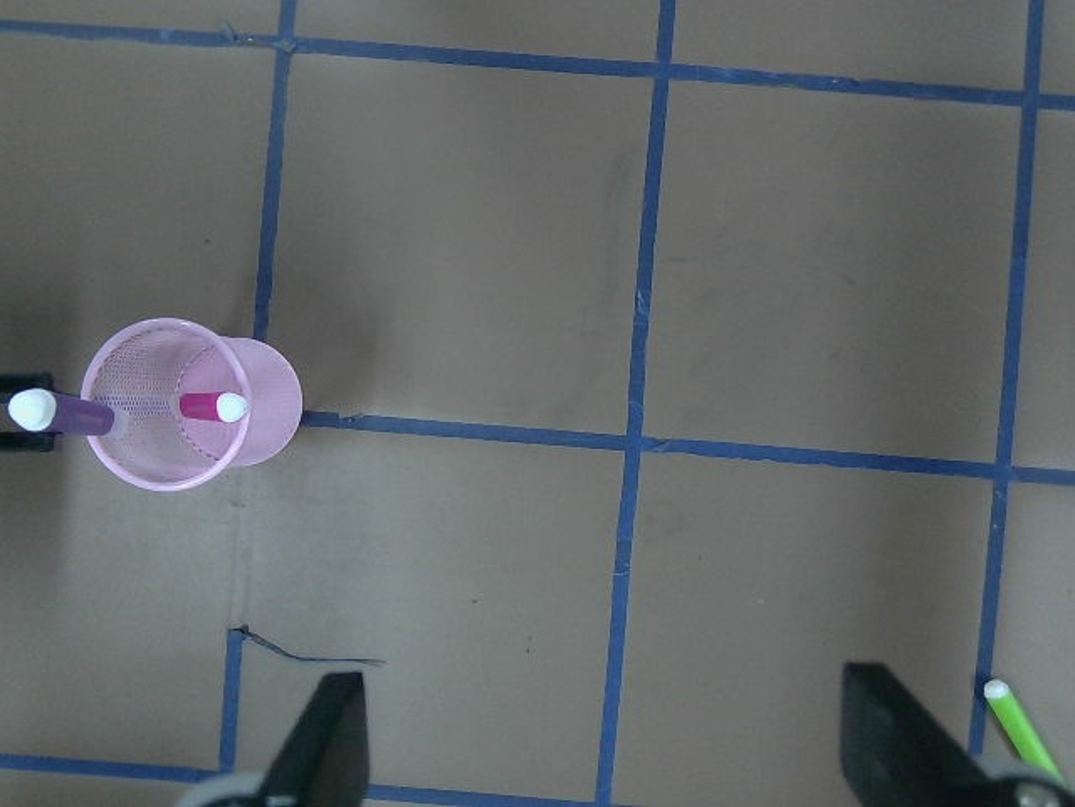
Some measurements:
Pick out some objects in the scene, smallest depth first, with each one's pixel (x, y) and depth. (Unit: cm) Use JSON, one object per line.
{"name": "pink marker", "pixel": [214, 406], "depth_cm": 41.8}
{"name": "pink mesh cup", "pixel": [141, 370], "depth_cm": 44.1}
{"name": "green marker", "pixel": [1003, 703], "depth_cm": 49.4}

